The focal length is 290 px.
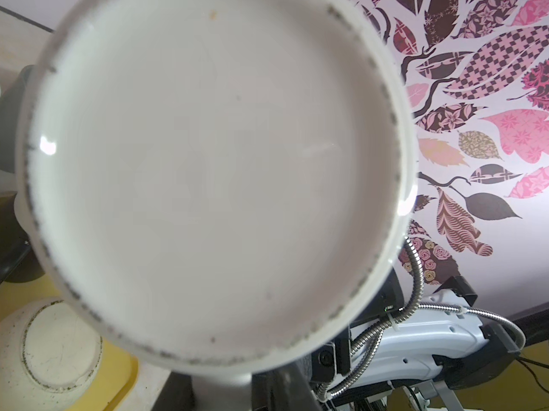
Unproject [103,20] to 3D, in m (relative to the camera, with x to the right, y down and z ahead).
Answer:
(-0.029, -0.030, 0.044)

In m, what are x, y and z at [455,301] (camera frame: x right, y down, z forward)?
(0.213, 0.108, 0.385)

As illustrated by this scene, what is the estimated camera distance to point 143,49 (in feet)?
0.157

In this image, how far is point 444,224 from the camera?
66.2cm

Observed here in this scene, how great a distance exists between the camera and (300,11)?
0.049 meters

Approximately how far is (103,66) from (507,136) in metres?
0.751

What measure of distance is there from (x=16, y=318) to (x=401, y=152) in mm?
286

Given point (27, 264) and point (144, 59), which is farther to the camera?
point (27, 264)

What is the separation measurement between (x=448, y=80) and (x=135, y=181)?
719mm

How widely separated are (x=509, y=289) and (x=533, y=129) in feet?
0.977

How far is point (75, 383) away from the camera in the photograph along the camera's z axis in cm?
21.2

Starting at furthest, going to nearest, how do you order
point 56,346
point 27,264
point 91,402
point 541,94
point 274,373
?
point 541,94
point 91,402
point 27,264
point 56,346
point 274,373

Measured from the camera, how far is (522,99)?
0.608m

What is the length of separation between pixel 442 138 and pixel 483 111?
0.081 m

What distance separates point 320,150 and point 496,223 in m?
0.731

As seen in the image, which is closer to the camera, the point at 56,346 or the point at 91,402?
the point at 56,346

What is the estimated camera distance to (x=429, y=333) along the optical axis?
13.57 inches

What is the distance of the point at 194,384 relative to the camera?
64 millimetres

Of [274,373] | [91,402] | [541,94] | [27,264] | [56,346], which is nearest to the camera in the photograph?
[274,373]

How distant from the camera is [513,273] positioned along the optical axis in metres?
0.654

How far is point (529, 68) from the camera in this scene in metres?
0.600

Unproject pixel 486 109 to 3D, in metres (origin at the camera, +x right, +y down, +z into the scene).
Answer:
(0.407, -0.178, 0.620)

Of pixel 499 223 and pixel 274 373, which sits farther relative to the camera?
pixel 499 223
